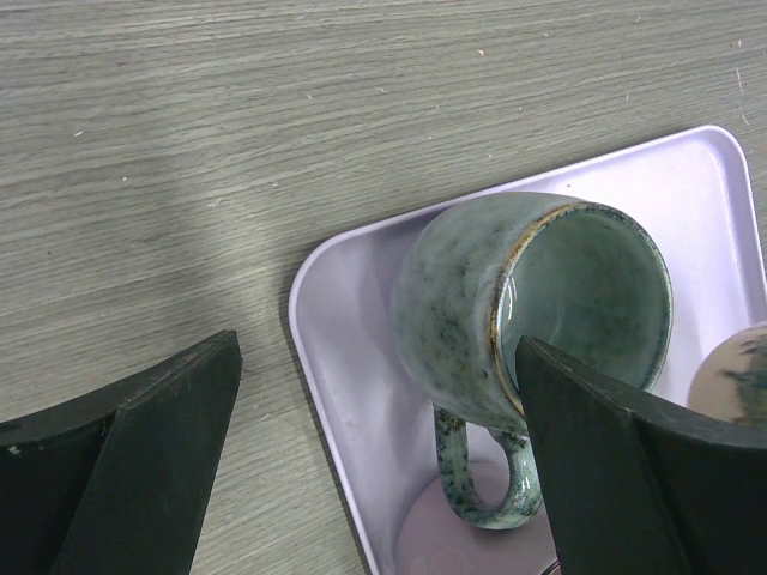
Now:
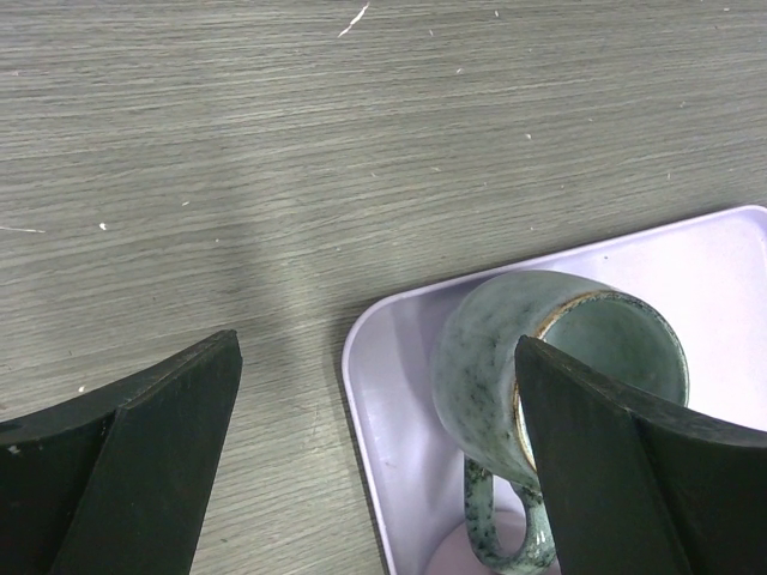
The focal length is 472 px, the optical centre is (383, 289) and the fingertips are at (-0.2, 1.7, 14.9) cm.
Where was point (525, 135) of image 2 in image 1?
[477, 51]
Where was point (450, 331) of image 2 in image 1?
[410, 266]
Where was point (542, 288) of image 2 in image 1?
[512, 206]
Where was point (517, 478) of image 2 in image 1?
[497, 423]
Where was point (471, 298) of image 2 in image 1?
[431, 228]
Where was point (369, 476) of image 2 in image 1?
[330, 439]
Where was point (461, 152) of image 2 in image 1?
[409, 70]
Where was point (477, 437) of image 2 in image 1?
[449, 381]
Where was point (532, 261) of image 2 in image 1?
[494, 189]
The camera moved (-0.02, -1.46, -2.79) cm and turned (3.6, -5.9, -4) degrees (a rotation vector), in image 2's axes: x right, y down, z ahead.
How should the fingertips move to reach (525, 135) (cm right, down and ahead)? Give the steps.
Same point in image 1: (477, 51)
Lens distortion: small
Corrected for the turn = (477, 51) rotated by (-3.6, 5.9, 4) degrees = (541, 90)
Shift in y = 90 - 135 = -45 px
Pixels from centre = 90 - 289 = -199 px
Depth = (focal length * move down - pixels from centre * move ahead) / shift = (472 * (-1.46) - (-199) * (-2.79)) / (-45) = (-689.12 - 555.21) / (-45) = -1244.33 / (-45) = 27.7 cm
Right of the camera = (x - centre x) * depth / focal length = (525 - 383) * 27.7 / 472 = 8.3 cm
Down from the camera = (y - centre y) * depth / focal length = (135 - 289) * 27.7 / 472 = -9.0 cm
Offset = (right, down, depth) - fingertips = (8.3, -9.0, 27.7) - (-0.2, 1.7, 14.9) = (8.5, -10.7, 12.8) cm
If I closed now, would that point be between the fingertips? no
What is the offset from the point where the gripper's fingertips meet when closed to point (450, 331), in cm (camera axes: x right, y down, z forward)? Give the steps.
Same point in image 1: (410, 266)
Lens distortion: small
Corrected for the turn = (410, 266) rotated by (-3.6, 5.9, 4) degrees = (460, 299)
Shift in y = 299 - 331 = -32 px
Pixels from centre = 299 - 289 = 10 px
Depth = (focal length * move down - pixels from centre * move ahead) / shift = (472 * (-1.46) - 10 * (-2.79)) / (-32) = (-689.12 - (-27.9)) / (-32) = -661.22 / (-32) = 20.7 cm
Right of the camera = (x - centre x) * depth / focal length = (450 - 383) * 20.7 / 472 = 2.9 cm
Down from the camera = (y - centre y) * depth / focal length = (331 - 289) * 20.7 / 472 = 1.8 cm
Offset = (right, down, depth) - fingertips = (2.9, 1.8, 20.7) - (-0.2, 1.7, 14.9) = (3.1, 0.1, 5.8) cm
If I closed now, would that point be between the fingertips? no
